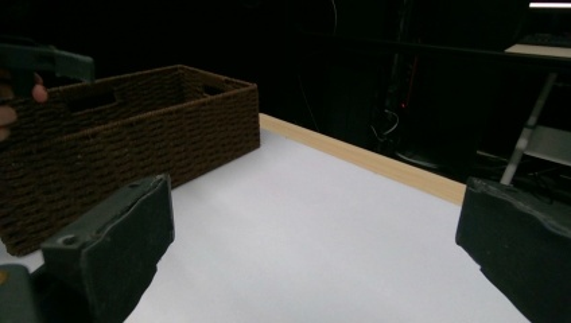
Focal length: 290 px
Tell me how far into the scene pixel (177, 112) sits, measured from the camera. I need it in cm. 40.6
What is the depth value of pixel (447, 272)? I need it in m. 0.307
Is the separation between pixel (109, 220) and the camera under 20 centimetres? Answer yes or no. Yes.
